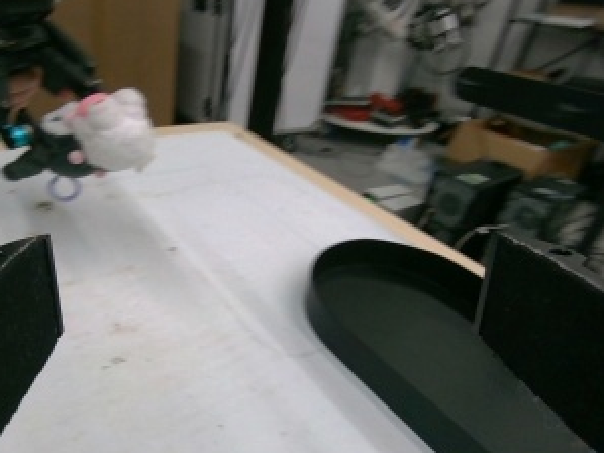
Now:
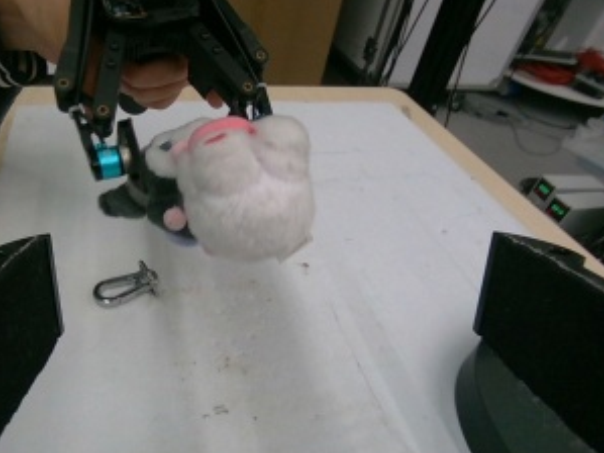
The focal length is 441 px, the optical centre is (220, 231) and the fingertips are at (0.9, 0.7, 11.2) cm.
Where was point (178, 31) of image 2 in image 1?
[37, 52]
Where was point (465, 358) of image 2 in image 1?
[308, 286]
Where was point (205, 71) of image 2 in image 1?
[57, 76]
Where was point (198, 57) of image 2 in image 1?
[52, 67]
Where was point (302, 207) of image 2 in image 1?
[149, 131]
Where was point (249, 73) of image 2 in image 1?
[87, 74]
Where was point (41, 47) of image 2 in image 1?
out of view
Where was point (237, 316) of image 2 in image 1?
[119, 293]
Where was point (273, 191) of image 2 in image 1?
[133, 125]
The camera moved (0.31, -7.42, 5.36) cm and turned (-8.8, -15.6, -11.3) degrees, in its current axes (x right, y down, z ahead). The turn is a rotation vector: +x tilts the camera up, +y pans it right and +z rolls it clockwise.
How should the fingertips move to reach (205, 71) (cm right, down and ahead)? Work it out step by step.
Same point in image 1: (57, 76)
Lens distortion: small
With the camera's turn undone = (57, 76) rotated by (8.8, 15.6, 11.3) degrees = (217, -13)
Shift in y = -13 - 71 = -84 px
Pixels from centre = -13 - 231 = -244 px
Depth = (focal length * move down - pixels from centre * move ahead) / shift = (441 * (-7.42) - (-244) * 5.36) / (-84) = (-3272.22 - (-1307.84)) / (-84) = -1964.38 / (-84) = 23.4 cm
Right of the camera = (x - centre x) * depth / focal length = (205 - 220) * 23.4 / 441 = -0.8 cm
Down from the camera = (y - centre y) * depth / focal length = (71 - 231) * 23.4 / 441 = -8.5 cm
Offset = (right, down, depth) - fingertips = (-0.8, -8.5, 23.4) - (0.9, 0.7, 11.2) = (-1.7, -9.2, 12.2) cm
Would the fingertips close on that exact spot? no
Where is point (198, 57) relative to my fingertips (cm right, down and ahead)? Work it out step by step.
Same point in image 1: (52, 67)
Lens distortion: small
With the camera's turn undone = (52, 67) rotated by (8.8, 15.6, 11.3) degrees = (213, -23)
Shift in y = -23 - 57 = -80 px
Pixels from centre = -23 - 231 = -254 px
Depth = (focal length * move down - pixels from centre * move ahead) / shift = (441 * (-7.42) - (-254) * 5.36) / (-80) = (-3272.22 - (-1361.44)) / (-80) = -1910.78 / (-80) = 23.9 cm
Right of the camera = (x - centre x) * depth / focal length = (198 - 220) * 23.9 / 441 = -1.2 cm
Down from the camera = (y - centre y) * depth / focal length = (57 - 231) * 23.9 / 441 = -9.4 cm
Offset = (right, down, depth) - fingertips = (-1.2, -9.4, 23.9) - (0.9, 0.7, 11.2) = (-2.1, -10.1, 12.7) cm
Would the fingertips close on that exact spot? no
